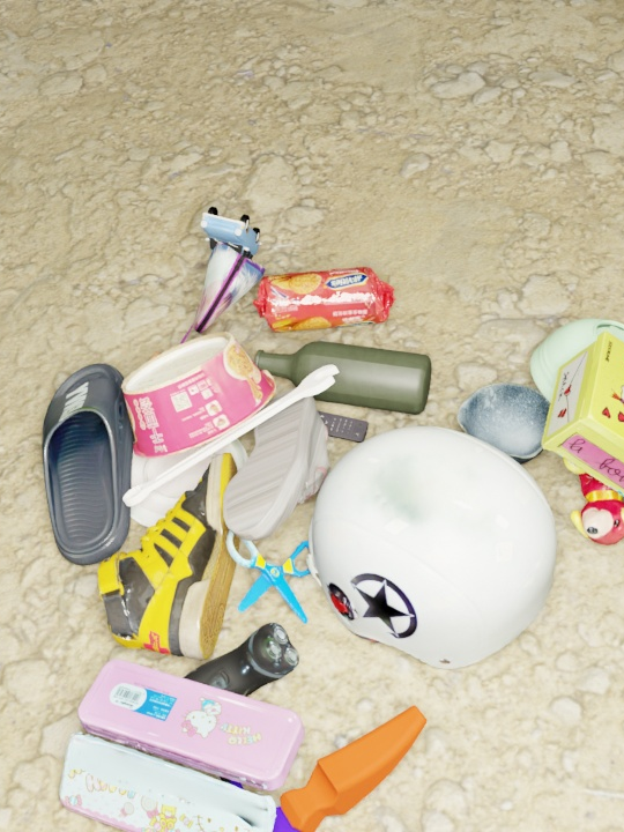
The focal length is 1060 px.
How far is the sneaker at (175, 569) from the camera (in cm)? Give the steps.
Opposite edges: (214, 458), (209, 658)
Real size across the view ≈ 20.9 cm
Size in the image = √((214 - 209)² + (658 - 458)²) = 200 px
Depth = focal length × real size / size in the image = 1060 × 20.9 / 200 = 110.8 cm
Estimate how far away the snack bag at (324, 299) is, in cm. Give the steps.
Opposite edges: (255, 304), (394, 293)
Real size across the view ≈ 17.5 cm
Size in the image = √((394 - 255)² + (304 - 293)²) = 139 px
Depth = focal length × real size / size in the image = 1060 × 17.5 / 139 = 133.5 cm
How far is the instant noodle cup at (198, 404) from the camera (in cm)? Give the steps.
Opposite edges: (134, 453), (271, 376)
Real size across the view ≈ 17.6 cm
Size in the image = √((271 - 134)² + (453 - 376)²) = 157 px
Depth = focal length × real size / size in the image = 1060 × 17.6 / 157 = 118.8 cm
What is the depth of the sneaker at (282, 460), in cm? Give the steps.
Opposite edges: (313, 398), (244, 540)
Real size across the view ≈ 16.9 cm
Size in the image = √((313 - 244)² + (540 - 398)²) = 158 px
Depth = focal length × real size / size in the image = 1060 × 16.9 / 158 = 113.4 cm
